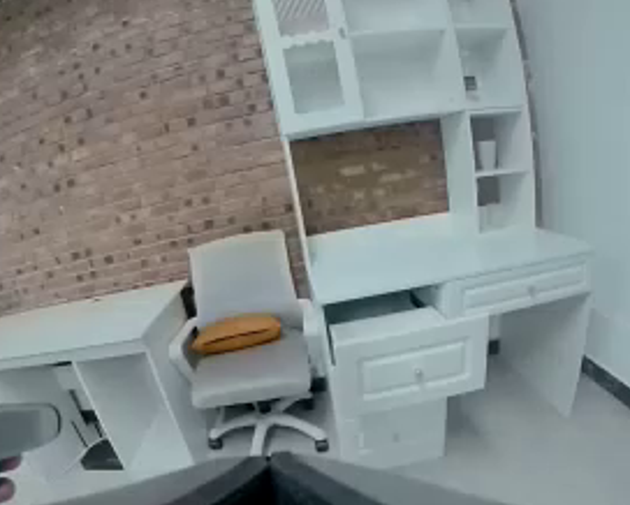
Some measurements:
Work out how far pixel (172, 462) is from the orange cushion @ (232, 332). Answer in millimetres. 623 millimetres
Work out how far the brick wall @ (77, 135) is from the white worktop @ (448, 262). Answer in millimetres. 1674 millimetres
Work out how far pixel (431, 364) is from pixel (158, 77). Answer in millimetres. 1556 millimetres
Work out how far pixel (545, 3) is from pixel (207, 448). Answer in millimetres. 2454 millimetres
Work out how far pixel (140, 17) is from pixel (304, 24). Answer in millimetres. 803 millimetres
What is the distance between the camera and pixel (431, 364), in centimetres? 81.8 centimetres
